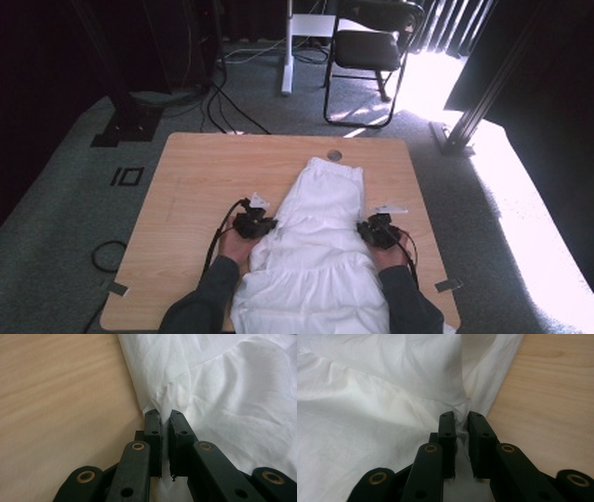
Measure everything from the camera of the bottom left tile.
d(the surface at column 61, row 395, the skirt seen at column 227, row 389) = 13.3cm.
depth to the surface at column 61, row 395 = 11.6cm.
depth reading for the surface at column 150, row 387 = 10.7cm.
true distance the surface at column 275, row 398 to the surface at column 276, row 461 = 5.8cm.
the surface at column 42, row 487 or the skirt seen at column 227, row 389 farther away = The skirt seen at column 227, row 389.
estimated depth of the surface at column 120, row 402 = 12.0cm.
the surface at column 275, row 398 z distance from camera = 12.7cm.
